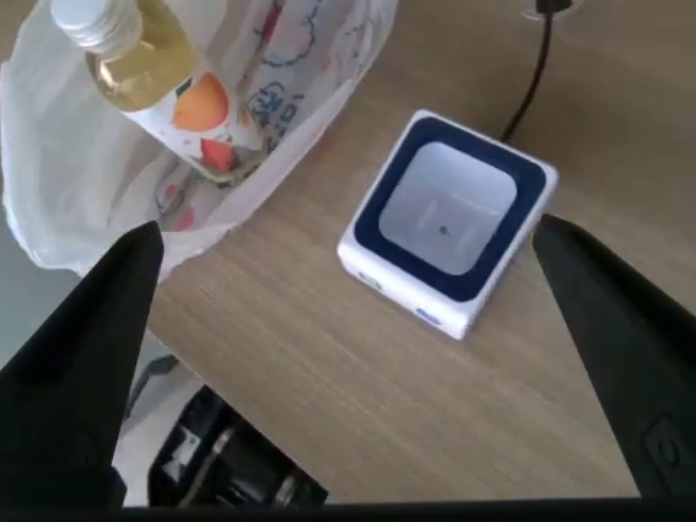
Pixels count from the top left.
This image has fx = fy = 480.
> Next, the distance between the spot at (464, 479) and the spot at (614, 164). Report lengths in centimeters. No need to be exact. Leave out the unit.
23
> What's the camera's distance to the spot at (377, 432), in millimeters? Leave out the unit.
328
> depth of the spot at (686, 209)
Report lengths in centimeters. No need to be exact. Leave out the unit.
32
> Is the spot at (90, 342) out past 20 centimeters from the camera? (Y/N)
N
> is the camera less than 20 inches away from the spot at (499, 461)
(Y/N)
Y
